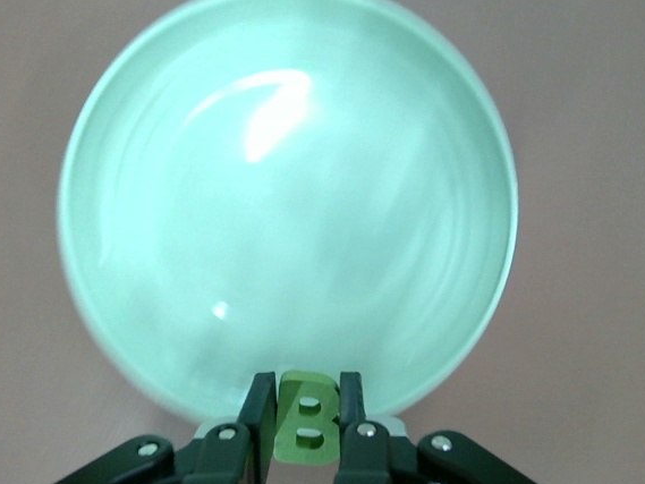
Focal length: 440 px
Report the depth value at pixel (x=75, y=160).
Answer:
18 centimeters
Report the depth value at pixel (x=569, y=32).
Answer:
21 centimeters
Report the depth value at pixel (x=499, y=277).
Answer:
20 centimeters
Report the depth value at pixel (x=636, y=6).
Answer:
21 centimeters
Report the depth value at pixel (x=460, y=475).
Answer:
10 centimeters
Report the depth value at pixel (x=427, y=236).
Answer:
22 centimeters
